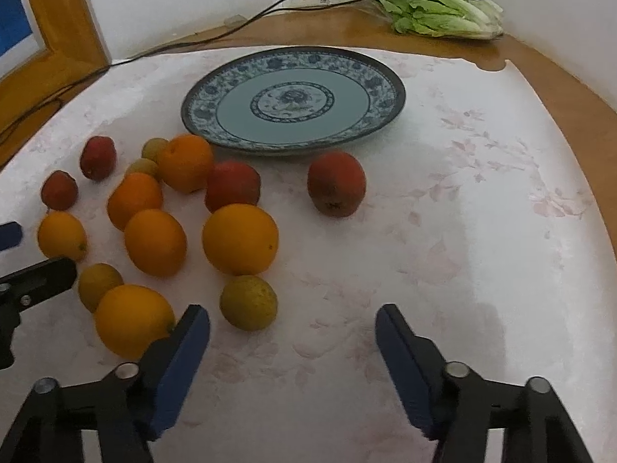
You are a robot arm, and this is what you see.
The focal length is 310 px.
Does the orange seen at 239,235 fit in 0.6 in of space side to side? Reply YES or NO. NO
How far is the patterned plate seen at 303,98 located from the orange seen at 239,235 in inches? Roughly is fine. 6
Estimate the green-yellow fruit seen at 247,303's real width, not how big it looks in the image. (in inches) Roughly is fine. 1
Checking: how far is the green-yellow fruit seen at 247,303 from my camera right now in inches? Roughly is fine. 5
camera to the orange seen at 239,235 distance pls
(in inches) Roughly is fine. 5
